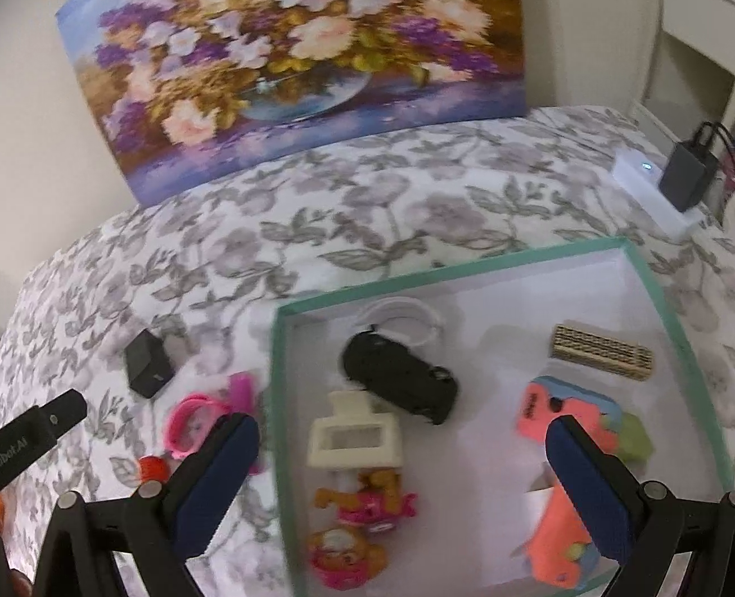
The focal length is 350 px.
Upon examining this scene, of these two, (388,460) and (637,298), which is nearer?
(388,460)

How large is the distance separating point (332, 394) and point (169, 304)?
0.233 metres

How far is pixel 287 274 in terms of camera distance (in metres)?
0.305

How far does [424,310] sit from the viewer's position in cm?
24.2

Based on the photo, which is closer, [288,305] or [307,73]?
[288,305]

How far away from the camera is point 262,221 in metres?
0.361

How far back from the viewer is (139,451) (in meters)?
0.243

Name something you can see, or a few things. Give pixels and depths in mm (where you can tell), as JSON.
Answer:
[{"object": "patterned block", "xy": [602, 354], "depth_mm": 193}, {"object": "white power strip", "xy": [646, 182], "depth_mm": 256}, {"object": "black plug", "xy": [689, 174]}, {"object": "green-rimmed tray", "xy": [281, 424], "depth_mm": 213}, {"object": "black toy car", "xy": [402, 376], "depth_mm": 200}, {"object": "flower painting", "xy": [303, 48], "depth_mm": 325}]

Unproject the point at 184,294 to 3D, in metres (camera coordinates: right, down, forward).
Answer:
(-0.193, -0.006, 0.329)

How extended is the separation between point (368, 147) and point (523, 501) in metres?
0.400

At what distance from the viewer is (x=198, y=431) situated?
24.4 cm

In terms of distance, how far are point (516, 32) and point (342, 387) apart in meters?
0.441

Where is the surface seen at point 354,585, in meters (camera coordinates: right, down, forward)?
(-0.011, 0.156, 0.141)

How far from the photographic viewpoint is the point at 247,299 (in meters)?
0.303

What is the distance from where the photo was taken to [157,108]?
35.4cm

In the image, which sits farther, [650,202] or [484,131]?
[484,131]

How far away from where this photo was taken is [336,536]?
157 millimetres

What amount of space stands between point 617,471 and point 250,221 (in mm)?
383
